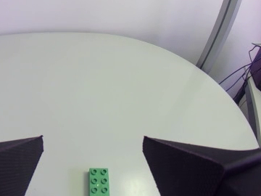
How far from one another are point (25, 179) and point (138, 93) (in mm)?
381

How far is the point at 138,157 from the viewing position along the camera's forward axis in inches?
12.13

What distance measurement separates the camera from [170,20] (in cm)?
72.7

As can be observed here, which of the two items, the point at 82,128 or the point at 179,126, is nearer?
the point at 82,128

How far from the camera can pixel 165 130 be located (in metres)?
0.374

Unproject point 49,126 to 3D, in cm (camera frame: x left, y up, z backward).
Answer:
(16.1, -5.8, -29.7)

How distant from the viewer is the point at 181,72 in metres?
0.591

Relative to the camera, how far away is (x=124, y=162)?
292 millimetres

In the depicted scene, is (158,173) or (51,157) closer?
(158,173)

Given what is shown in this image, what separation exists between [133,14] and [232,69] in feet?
3.075

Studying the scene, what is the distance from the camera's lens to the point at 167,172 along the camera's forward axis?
85 mm

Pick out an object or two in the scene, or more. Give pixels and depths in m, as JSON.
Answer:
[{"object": "green brick", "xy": [101, 186], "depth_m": 0.229}]

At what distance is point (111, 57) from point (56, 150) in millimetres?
367

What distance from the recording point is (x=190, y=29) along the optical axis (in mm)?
791

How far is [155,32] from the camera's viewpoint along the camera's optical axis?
0.758m

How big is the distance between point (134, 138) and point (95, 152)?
86 mm

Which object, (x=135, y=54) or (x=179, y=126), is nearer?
(x=179, y=126)

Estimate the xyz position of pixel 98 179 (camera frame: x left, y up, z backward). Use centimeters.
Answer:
(4.7, -12.9, -23.8)
